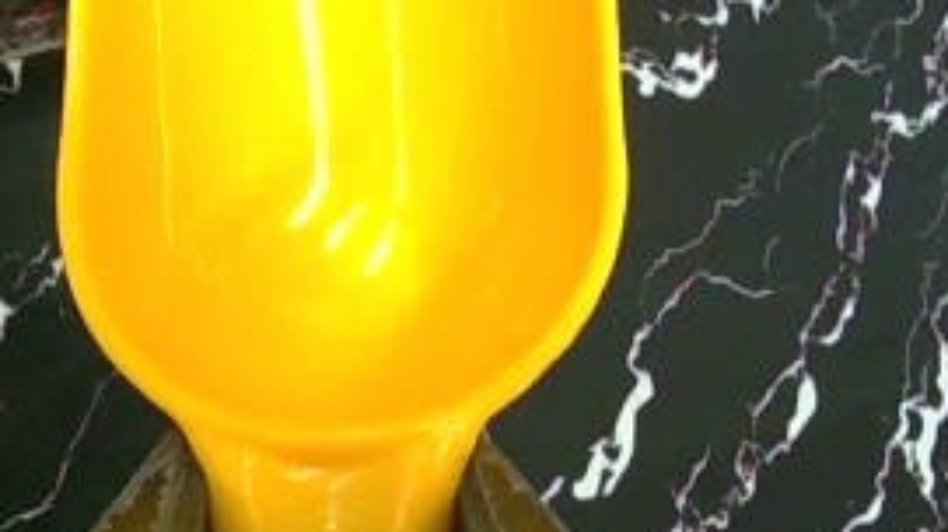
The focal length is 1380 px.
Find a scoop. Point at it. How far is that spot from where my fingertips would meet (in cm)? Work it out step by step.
Where the fingertips would meet: at (333, 470), depth: about 14.9 cm
Scoop: at (341, 173), depth: about 16.2 cm
Forward = object depth - fingertip depth = 16.2 - 14.9 = 1.3 cm
Right of the fingertips: about 0.1 cm
Down from the fingertips: about -3.3 cm
Straight-line distance = sqrt(forward^2 + right^2 + down^2) = sqrt(1.3^2 + 0.1^2 + (-3.3)^2) = 3.5 cm
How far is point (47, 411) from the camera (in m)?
0.355
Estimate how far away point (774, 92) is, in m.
0.516
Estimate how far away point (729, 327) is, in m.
0.472
